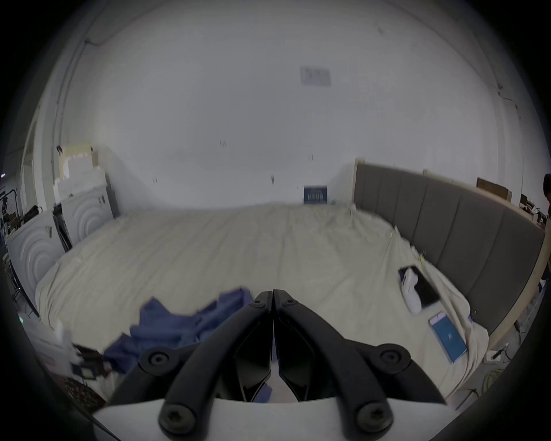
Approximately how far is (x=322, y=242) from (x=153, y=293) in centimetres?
61.8

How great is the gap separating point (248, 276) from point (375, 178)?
810mm

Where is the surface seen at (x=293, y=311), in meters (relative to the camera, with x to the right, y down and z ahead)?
(0.009, 0.047, 0.076)

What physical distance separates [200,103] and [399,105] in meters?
1.578

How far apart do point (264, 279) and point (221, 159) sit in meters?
0.927

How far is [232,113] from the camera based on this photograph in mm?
942

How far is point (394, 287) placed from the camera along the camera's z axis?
36.0cm

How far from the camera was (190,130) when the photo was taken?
969 millimetres

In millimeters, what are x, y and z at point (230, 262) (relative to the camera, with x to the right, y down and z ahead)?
(-153, 141, 528)

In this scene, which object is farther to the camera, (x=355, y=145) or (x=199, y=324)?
(x=355, y=145)

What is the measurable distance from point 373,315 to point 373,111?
132.9 centimetres

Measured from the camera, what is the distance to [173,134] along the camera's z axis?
0.968 meters

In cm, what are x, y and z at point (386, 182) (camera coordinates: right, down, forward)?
(54.5, -18.9, 66.9)

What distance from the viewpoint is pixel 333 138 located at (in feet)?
3.332

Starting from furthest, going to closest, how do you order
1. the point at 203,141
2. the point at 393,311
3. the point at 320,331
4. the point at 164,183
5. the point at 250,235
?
the point at 164,183 → the point at 203,141 → the point at 250,235 → the point at 393,311 → the point at 320,331

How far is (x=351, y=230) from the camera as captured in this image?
2.216 feet

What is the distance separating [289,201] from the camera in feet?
3.890

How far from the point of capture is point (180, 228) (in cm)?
79.3

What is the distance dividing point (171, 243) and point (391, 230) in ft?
3.229

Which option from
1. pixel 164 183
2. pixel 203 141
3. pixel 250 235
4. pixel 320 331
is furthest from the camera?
pixel 164 183

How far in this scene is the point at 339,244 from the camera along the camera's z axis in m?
0.591

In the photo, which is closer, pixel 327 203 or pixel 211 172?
pixel 211 172

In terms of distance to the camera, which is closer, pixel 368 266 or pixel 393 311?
pixel 393 311
